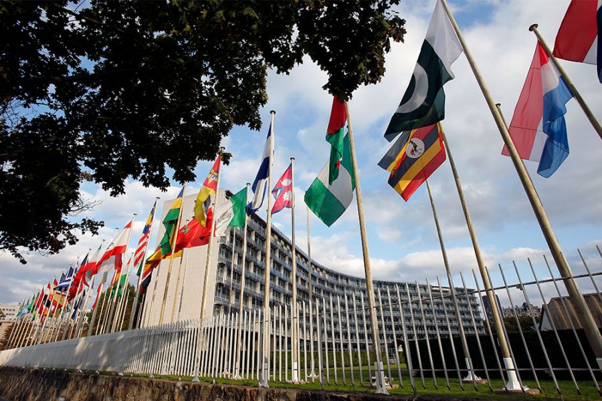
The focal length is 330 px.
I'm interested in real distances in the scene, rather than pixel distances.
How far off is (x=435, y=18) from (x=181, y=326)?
10.4 metres

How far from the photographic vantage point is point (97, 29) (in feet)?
24.9

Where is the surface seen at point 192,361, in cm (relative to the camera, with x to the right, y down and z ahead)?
(-307, 456, 927)

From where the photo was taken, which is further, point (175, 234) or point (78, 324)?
point (78, 324)

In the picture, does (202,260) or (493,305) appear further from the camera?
(202,260)

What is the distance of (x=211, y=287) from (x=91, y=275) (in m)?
21.0

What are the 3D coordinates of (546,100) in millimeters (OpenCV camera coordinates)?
(4849, -1978, 6496)

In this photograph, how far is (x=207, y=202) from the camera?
12781 millimetres

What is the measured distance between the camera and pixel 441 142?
29.7 ft

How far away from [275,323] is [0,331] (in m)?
96.2

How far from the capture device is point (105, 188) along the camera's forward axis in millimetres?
8875

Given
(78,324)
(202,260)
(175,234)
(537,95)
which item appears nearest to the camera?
(537,95)

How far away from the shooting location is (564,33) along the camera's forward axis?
5.52 m

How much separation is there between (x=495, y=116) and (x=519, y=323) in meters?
3.41

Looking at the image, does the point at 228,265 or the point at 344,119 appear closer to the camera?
the point at 344,119

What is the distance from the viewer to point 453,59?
6141 millimetres

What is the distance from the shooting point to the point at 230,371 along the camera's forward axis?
350 inches

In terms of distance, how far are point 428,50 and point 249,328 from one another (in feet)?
23.8

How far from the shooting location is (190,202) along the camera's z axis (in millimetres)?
45625

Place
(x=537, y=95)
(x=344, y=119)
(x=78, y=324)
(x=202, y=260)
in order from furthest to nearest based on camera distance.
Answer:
(x=202, y=260), (x=78, y=324), (x=344, y=119), (x=537, y=95)

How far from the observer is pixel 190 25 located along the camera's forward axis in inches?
226

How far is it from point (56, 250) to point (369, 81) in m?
13.7

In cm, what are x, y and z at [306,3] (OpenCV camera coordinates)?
(8, -307, 510)
